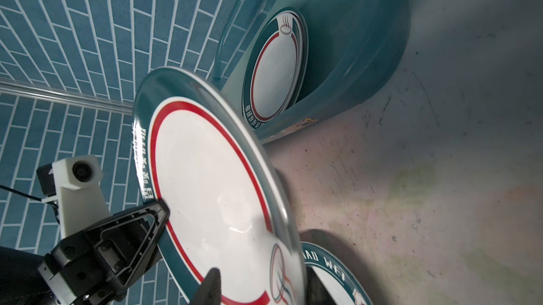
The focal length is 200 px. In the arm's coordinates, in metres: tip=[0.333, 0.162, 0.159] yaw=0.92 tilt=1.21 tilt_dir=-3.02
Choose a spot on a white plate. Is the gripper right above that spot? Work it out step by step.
White plate: at (214, 175)
Spot straight below the gripper: (420, 253)
Offset right in the image ≈ -0.035 m
Offset up in the image ≈ 0.049 m
Image right, in the arm's axes = (cos(yaw), sin(yaw)) = (cos(0.92), sin(0.92)) = (0.606, 0.796)
Image up, in the arm's axes = (-sin(yaw), cos(yaw)) = (-0.796, 0.606)
Move = offset right * image right + offset up * image up = -0.035 * (0.606, 0.796) + 0.049 * (-0.796, 0.606) = (-0.060, 0.002) m
New position = tip + move = (0.333, 0.162) + (-0.060, 0.002) = (0.273, 0.164) m
Distance to move = sqrt((-0.060)^2 + 0.002^2) = 0.060 m
Lined up (within 0.02 m)? 0.060 >= 0.02, so no
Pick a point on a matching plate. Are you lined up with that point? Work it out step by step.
Matching plate: at (276, 65)
Spot straight below the gripper: (420, 253)
Offset right in the image ≈ -0.149 m
Offset up in the image ≈ 0.259 m
Image right, in the arm's axes = (cos(yaw), sin(yaw)) = (cos(0.92), sin(0.92)) = (0.606, 0.796)
Image up, in the arm's axes = (-sin(yaw), cos(yaw)) = (-0.796, 0.606)
Move = offset right * image right + offset up * image up = -0.149 * (0.606, 0.796) + 0.259 * (-0.796, 0.606) = (-0.296, 0.038) m
New position = tip + move = (0.333, 0.162) + (-0.296, 0.038) = (0.037, 0.200) m
Distance to move = sqrt((-0.296)^2 + 0.038^2) = 0.298 m
Lined up (within 0.02 m)? 0.298 >= 0.02, so no
